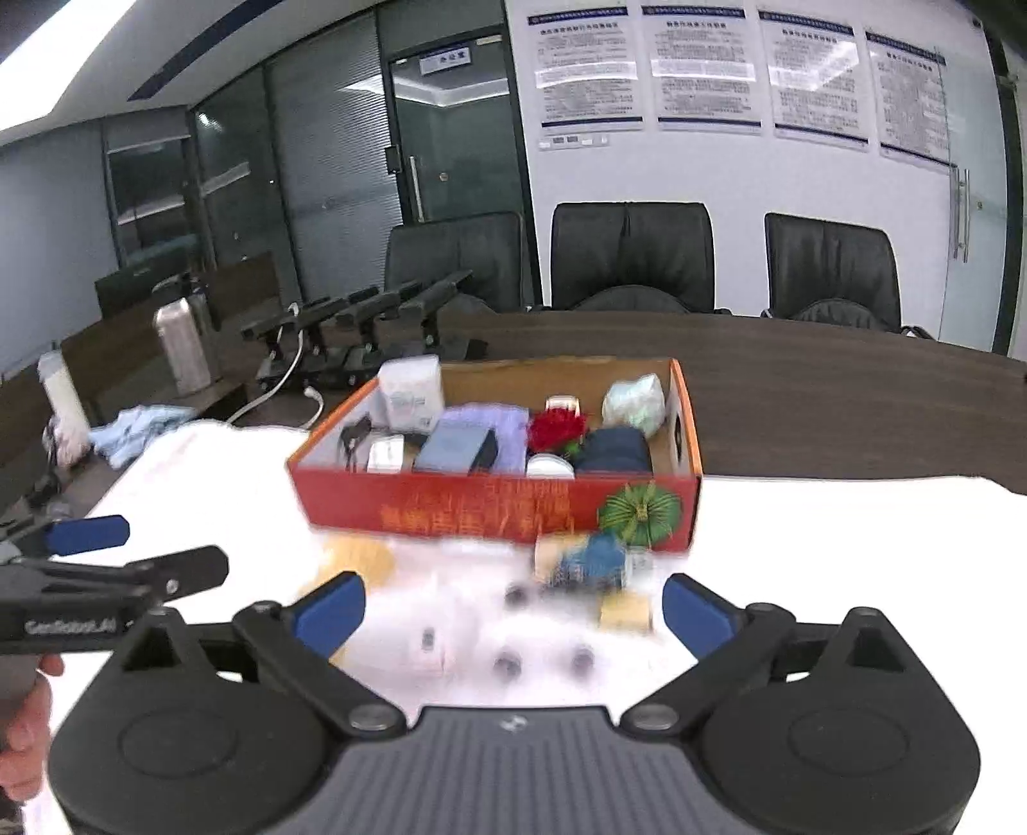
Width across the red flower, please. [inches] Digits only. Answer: 2.0
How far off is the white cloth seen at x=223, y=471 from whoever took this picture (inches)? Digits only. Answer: 19.9
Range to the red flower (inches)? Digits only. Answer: 15.8
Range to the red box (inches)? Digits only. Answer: 13.2
